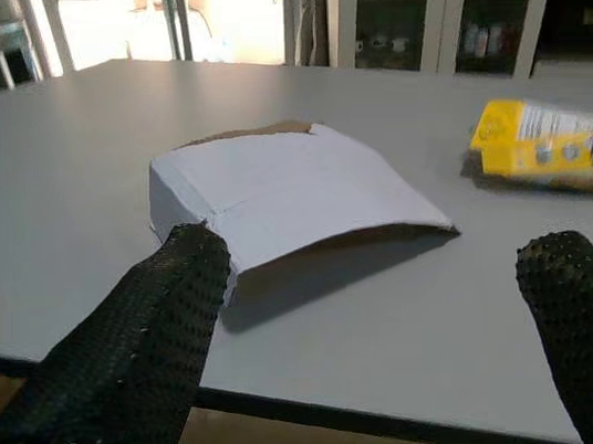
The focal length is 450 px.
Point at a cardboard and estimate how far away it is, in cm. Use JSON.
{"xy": [281, 188], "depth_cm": 25.3}
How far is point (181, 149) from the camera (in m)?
0.295
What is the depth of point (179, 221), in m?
0.254
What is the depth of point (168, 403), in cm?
6.8
